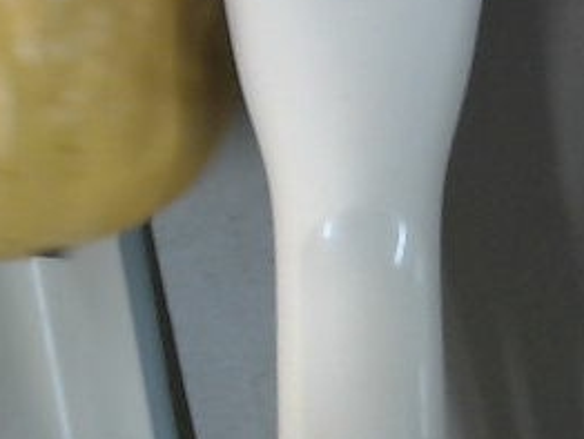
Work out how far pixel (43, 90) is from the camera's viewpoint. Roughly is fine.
It's 16 cm away.
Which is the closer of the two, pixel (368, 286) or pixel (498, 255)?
Pixel (368, 286), I think.
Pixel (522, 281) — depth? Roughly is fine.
I'd say 20 cm.
